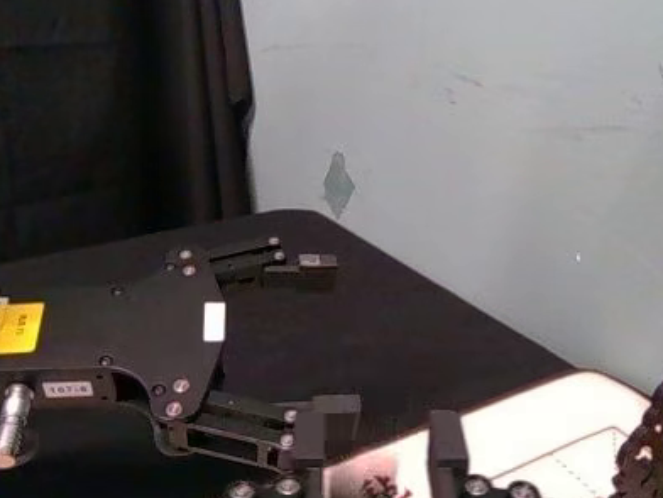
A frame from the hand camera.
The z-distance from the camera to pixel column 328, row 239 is twenty-eight inches.
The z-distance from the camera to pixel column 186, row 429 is ten inches.
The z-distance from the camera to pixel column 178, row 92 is thirty-five inches.
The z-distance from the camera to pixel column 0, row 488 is fifteen inches.
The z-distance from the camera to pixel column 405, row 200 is twenty-five inches.
